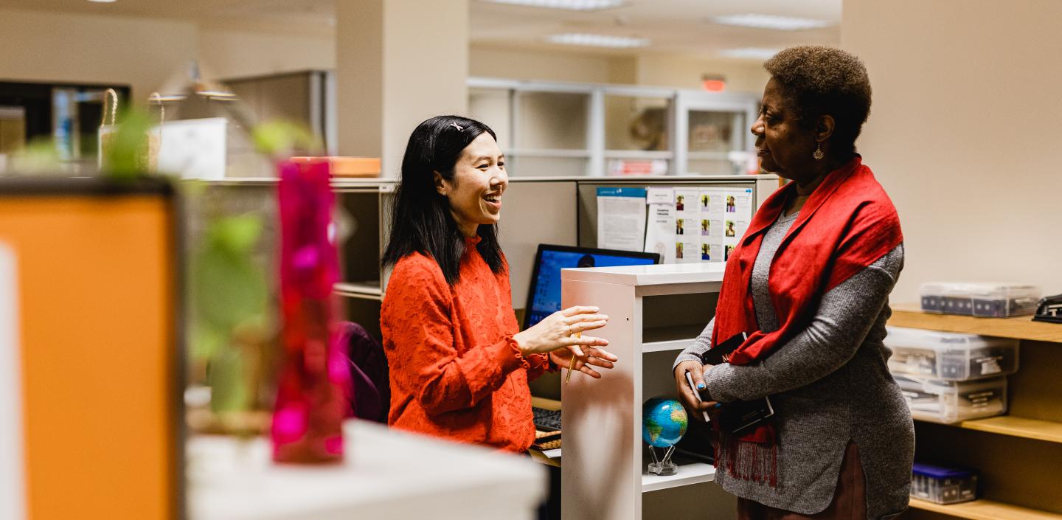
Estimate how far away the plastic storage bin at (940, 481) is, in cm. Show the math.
Opposite edges: (911, 481), (977, 490)
Actual size ≈ 20.3 cm
Size in pixels = √((977 − 911)² + (490 − 481)²) = 67 px
Focal length ≈ 1010 px
Depth = focal length × actual size / size in pixels = 1010 × 20.3 / 67 = 306.0 cm
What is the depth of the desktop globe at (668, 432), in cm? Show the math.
Opposite edges: (665, 397), (665, 475)
Actual size ≈ 16.3 cm
Size in pixels = 475 − 397 = 78 px
Depth = focal length × actual size / size in pixels = 1010 × 16.3 / 78 = 211.1 cm
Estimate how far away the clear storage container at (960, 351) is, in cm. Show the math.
Opposite edges: (885, 345), (1019, 357)
Actual size ≈ 40.1 cm
Size in pixels = √((1019 − 885)² + (357 − 345)²) = 135 px
Depth = focal length × actual size / size in pixels = 1010 × 40.1 / 135 = 300.0 cm
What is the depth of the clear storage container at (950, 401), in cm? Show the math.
Opposite edges: (904, 398), (1007, 401)
Actual size ≈ 31.1 cm
Size in pixels = √((1007 − 904)² + (401 − 398)²) = 103 px
Depth = focal length × actual size / size in pixels = 1010 × 31.1 / 103 = 305.0 cm
